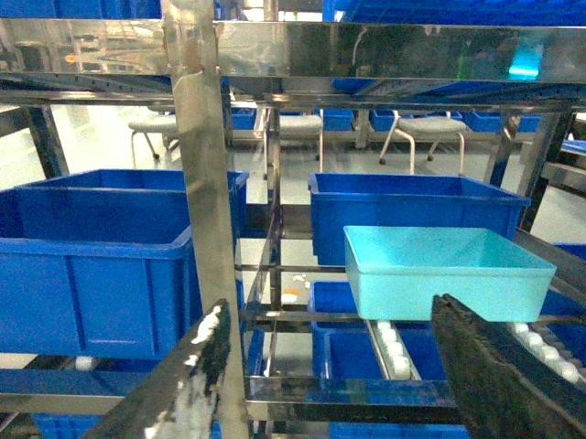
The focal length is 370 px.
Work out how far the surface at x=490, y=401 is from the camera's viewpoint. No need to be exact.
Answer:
8 cm
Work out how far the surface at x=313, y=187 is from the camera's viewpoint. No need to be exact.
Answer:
86 cm
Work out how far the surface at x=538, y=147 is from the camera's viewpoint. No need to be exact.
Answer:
100 cm
